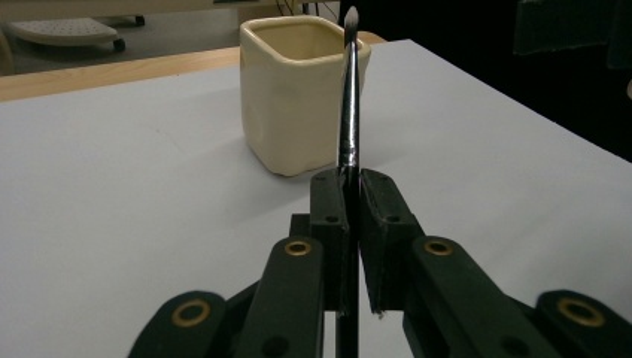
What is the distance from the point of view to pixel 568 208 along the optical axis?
305 millimetres

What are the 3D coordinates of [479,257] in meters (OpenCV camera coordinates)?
(0.126, 0.060, 0.250)

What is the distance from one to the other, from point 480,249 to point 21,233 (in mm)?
330

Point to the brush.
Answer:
[348, 112]

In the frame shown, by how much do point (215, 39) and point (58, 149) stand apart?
6.017ft

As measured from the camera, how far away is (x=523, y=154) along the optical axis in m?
0.36

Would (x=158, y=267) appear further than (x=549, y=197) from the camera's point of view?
No

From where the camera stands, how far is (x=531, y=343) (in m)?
0.05

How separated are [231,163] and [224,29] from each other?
2026 mm

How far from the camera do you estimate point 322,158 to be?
0.28 metres

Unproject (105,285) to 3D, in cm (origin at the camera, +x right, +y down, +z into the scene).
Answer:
(-13.0, 6.5, 19.7)

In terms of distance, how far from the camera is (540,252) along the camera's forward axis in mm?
261

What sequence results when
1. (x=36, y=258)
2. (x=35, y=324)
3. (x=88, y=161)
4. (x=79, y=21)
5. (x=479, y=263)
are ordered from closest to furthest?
(x=35, y=324) → (x=36, y=258) → (x=479, y=263) → (x=88, y=161) → (x=79, y=21)

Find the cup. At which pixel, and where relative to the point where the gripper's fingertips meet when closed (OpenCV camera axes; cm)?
[298,96], offset (-2.2, -6.4, 10.8)

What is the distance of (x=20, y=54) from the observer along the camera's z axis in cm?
151.2

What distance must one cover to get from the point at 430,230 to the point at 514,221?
8.5 centimetres

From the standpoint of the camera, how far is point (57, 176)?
0.25 meters

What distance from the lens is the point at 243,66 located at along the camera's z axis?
9.87 inches

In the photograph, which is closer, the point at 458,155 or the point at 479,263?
the point at 479,263
